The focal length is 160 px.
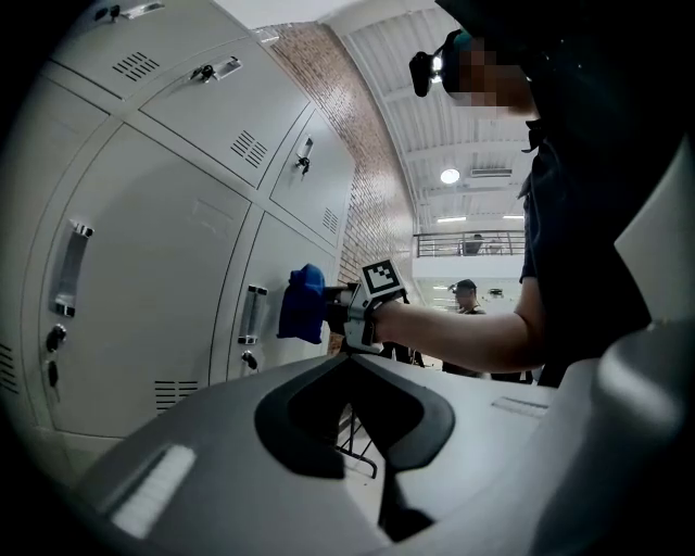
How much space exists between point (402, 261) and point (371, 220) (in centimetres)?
161.7

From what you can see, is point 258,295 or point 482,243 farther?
point 482,243

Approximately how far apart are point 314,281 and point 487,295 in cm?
504.7

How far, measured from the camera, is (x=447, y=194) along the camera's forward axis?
394.5cm

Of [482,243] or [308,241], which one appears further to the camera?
[482,243]

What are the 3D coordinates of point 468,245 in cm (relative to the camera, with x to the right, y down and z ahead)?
(328.0, -82.0, 383.1)

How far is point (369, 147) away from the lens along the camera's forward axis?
2015 millimetres

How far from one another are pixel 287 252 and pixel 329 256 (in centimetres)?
15.7

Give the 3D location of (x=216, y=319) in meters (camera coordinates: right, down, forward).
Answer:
(-0.207, 0.069, 0.214)

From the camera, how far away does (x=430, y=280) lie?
413.5 centimetres

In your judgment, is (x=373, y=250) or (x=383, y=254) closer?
(x=373, y=250)

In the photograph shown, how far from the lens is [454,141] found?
9.252 feet

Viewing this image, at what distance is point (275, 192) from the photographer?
0.31m

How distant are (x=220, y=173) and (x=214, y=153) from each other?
0.126 ft

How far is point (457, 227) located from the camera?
4357 mm

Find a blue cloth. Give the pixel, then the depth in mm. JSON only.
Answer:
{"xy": [302, 305], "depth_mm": 292}

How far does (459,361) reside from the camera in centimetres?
22.1

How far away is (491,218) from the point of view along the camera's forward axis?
153.86 inches
